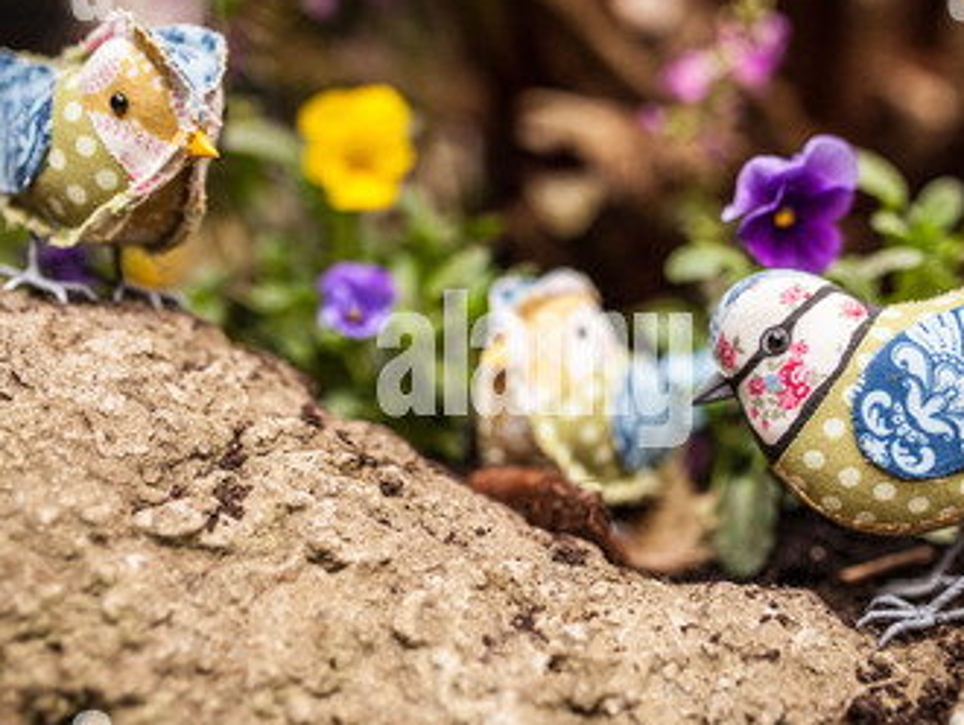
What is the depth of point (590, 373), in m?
0.581
